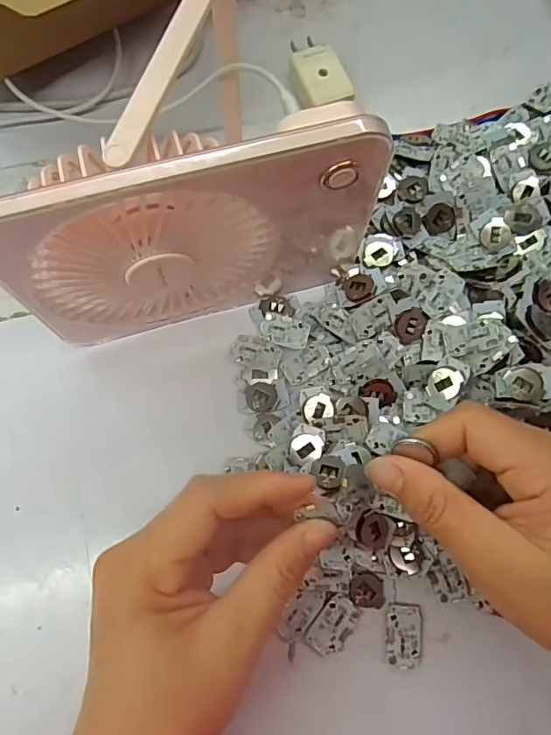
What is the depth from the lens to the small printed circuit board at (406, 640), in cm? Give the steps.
Opposite edges: (404, 603), (402, 669)
Physical size across the line of sight: about 3.4 cm
Size in the image = sqrt((404 - 402)^2 + (669 - 603)^2) = 66 px
Focal length: about 510 px
Depth = focal length * physical size / size in the image = 510 * 3.4 / 66 = 26.3 cm
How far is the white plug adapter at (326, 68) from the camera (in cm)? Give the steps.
Opposite edges: (308, 37), (308, 108)
Physical size across the line of sight: about 5.0 cm
Size in the image = 108 - 37 = 71 px
Depth = focal length * physical size / size in the image = 510 * 5.0 / 71 = 35.9 cm
